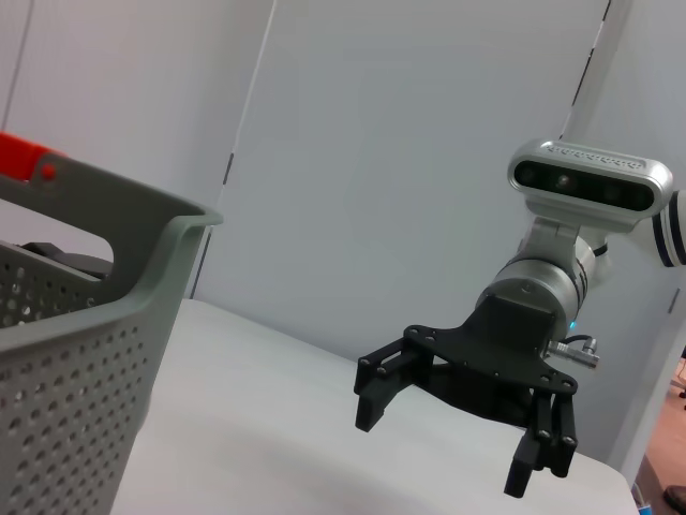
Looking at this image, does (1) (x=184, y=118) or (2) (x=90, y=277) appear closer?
(2) (x=90, y=277)

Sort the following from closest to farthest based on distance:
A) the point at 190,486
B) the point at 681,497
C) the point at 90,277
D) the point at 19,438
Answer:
the point at 19,438 < the point at 90,277 < the point at 190,486 < the point at 681,497

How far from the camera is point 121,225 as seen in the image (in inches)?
14.61

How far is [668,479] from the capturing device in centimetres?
311.7

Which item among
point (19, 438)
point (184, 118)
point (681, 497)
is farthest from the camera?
point (681, 497)

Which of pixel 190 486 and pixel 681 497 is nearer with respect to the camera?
pixel 190 486

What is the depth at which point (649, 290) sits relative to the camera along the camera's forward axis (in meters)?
0.828

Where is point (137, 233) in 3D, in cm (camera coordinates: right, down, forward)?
(-11.1, -1.6, 36.8)

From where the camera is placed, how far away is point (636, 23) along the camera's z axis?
774mm

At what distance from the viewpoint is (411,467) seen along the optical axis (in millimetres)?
594

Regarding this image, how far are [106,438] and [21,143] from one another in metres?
0.193

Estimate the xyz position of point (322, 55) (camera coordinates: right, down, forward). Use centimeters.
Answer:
(-1.8, -26.3, 83.3)

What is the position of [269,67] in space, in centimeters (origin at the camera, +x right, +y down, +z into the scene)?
(-8.5, -25.2, 84.6)

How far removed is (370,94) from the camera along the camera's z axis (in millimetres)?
829

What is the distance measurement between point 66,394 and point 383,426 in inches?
18.00

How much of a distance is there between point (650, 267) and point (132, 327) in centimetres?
72.7

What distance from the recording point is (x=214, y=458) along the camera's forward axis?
49.7 cm

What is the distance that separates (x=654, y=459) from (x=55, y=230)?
345.1 cm

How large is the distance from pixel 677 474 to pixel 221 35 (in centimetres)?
330.7

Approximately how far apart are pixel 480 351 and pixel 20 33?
413 millimetres

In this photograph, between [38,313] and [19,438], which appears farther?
[38,313]

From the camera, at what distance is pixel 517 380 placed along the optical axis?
0.373 metres

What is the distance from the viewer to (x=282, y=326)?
887 millimetres
